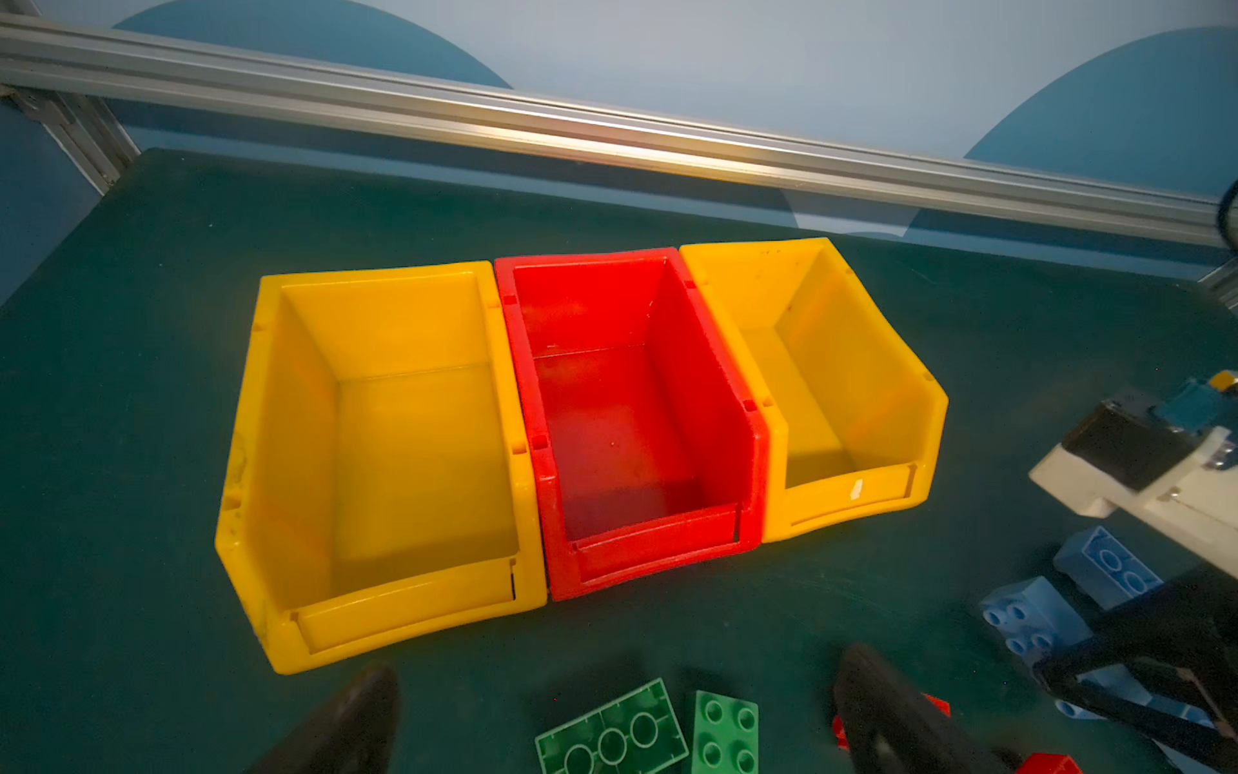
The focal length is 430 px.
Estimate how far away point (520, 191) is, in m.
0.42
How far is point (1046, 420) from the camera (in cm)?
36.7
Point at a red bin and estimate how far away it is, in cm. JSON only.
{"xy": [642, 417], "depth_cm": 29.9}
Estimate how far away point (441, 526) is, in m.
0.25
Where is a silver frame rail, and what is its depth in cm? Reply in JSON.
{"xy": [97, 62], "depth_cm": 30.1}
